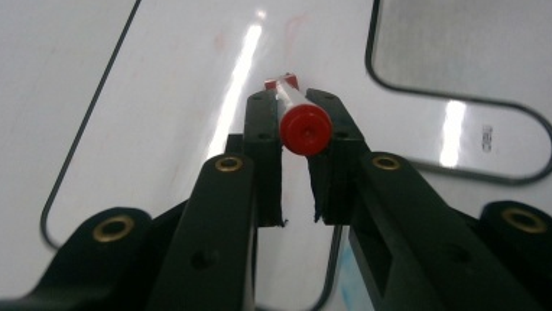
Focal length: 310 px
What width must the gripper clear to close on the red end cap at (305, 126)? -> 1.3cm
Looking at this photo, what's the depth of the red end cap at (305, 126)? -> 8.2cm
